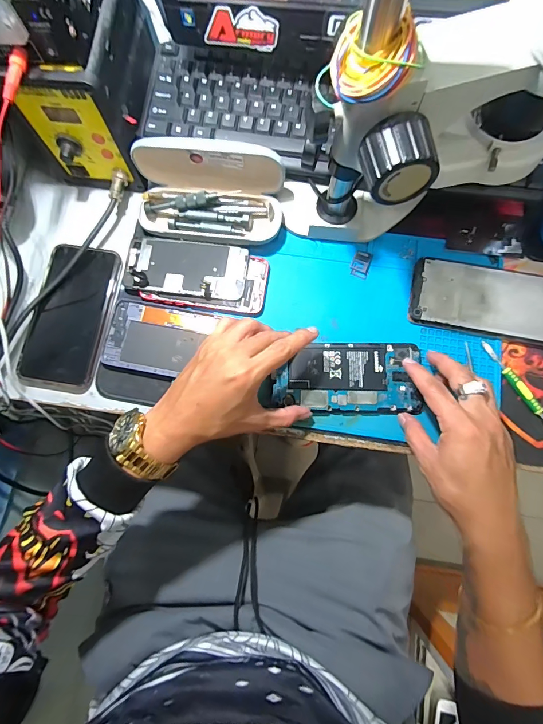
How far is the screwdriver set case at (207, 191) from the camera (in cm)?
39.5
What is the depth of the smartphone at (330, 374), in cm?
38.4
